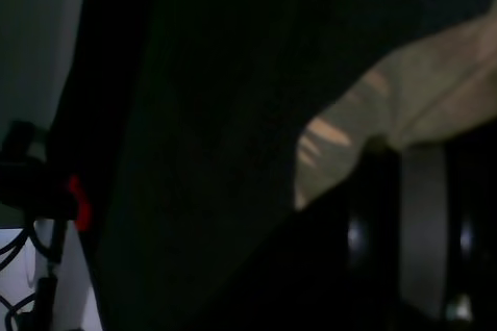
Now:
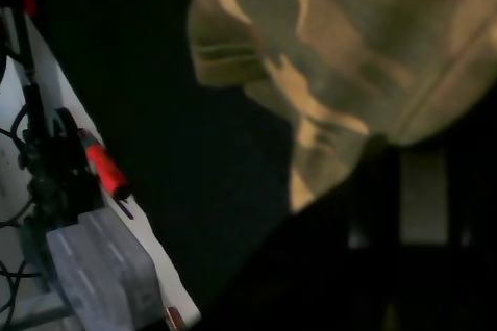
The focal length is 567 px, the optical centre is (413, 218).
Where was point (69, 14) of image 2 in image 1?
[130, 268]
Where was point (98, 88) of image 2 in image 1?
out of view
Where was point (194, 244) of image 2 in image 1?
out of view
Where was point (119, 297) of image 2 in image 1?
out of view
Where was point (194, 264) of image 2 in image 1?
out of view
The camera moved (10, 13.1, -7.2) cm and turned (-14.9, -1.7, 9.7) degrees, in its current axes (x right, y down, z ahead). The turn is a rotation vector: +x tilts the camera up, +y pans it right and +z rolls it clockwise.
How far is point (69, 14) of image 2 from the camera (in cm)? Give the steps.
Same point in image 1: (130, 268)
Lens distortion: small
With the camera's turn undone = (130, 268) rotated by (14.9, 1.7, -9.7) degrees = (150, 166)
Disparity in y = 166 - 14 = 152 px
Pixels from centre = 166 - 218 = -52 px
Depth = (focal length * move down - pixels from centre * move ahead) / disparity = (567 * 13.1 - (-52) * (-7.2)) / 152 = (7427.7 - 374.4) / 152 = 7053.3 / 152 = 46.4 cm
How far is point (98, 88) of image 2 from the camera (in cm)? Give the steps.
Same point in image 1: out of view, so can't triangulate
Estimated depth ≈ 46.0 cm
